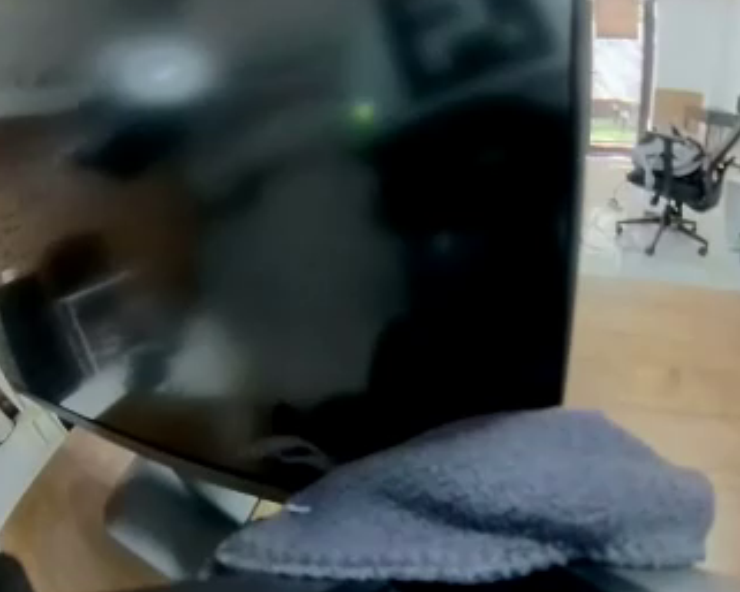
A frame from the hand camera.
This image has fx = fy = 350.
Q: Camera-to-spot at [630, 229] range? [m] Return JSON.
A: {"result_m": 1.92}
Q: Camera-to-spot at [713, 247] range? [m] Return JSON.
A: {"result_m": 1.52}
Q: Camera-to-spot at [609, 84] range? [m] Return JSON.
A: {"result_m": 3.55}
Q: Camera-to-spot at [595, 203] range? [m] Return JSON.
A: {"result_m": 2.46}
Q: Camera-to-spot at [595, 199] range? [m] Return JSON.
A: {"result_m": 2.55}
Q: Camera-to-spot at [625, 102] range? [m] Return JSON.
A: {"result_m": 3.51}
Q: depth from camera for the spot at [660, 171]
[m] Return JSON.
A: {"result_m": 1.46}
